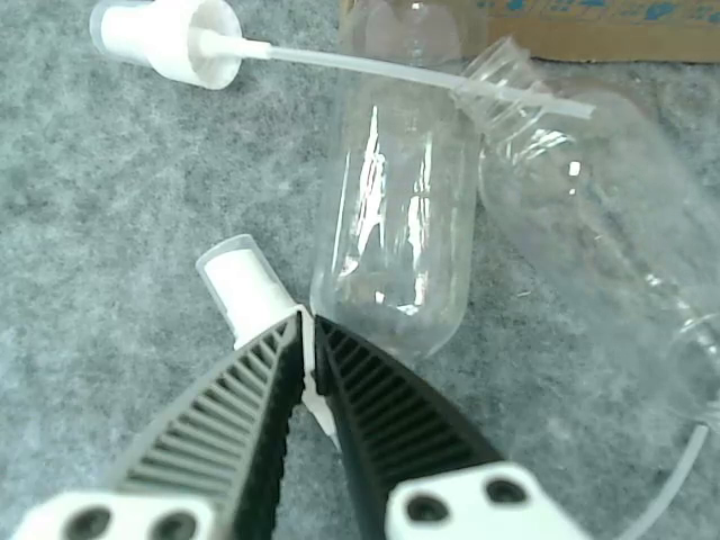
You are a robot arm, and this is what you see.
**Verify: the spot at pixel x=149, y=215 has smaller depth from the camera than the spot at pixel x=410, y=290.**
No.

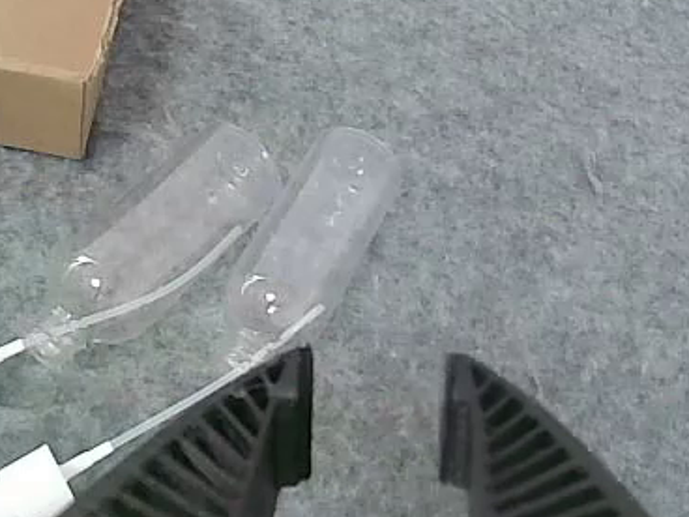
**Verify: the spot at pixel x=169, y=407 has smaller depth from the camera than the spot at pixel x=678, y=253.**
Yes.

